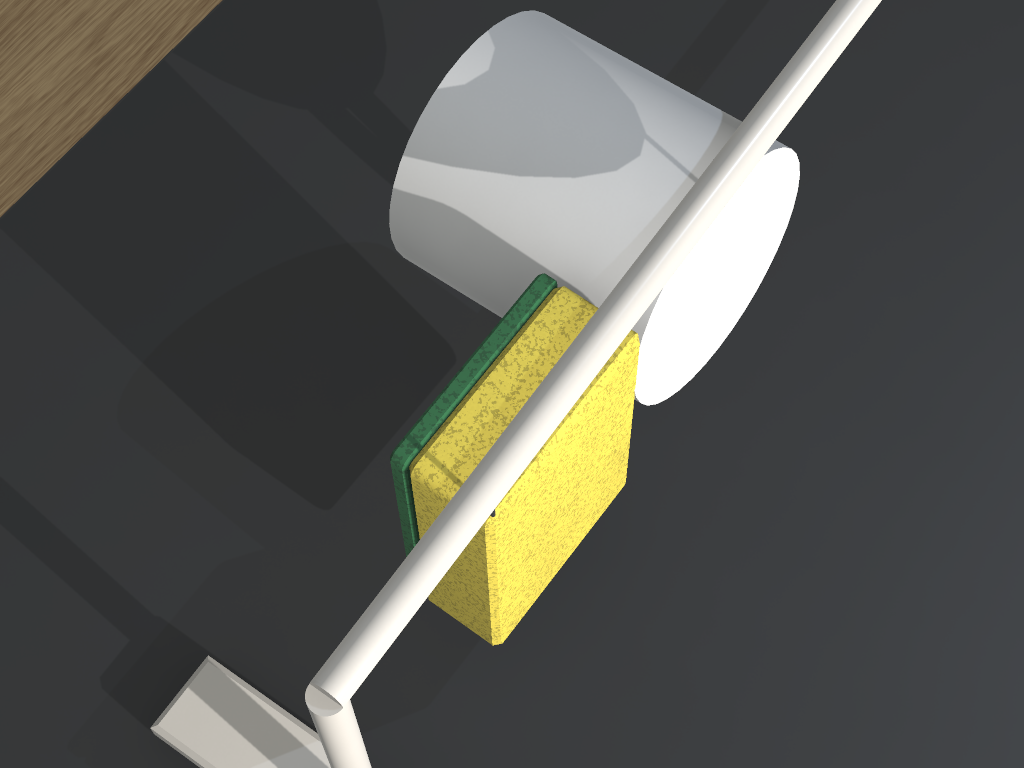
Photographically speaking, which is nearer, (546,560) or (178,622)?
(546,560)

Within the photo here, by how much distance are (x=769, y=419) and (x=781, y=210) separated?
0.355 ft

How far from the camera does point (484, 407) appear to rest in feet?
1.90

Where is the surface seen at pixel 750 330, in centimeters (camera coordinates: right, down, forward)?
(8.5, -1.9, 74.6)

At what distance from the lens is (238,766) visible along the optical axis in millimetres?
672

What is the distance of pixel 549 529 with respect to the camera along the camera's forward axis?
24.68 inches

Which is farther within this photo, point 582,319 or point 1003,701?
point 1003,701

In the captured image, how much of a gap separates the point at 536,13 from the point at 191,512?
21.2 centimetres

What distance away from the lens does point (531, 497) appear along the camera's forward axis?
584 mm

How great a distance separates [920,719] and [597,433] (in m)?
0.17

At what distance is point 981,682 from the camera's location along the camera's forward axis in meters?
0.69

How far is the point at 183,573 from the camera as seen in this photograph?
71.2cm

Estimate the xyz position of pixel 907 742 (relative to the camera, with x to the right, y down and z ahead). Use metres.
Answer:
(0.129, 0.117, 0.684)

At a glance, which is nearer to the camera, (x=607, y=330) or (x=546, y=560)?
(x=607, y=330)

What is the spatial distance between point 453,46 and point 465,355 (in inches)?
5.13

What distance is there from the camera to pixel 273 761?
672mm

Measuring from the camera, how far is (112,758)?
0.69 metres
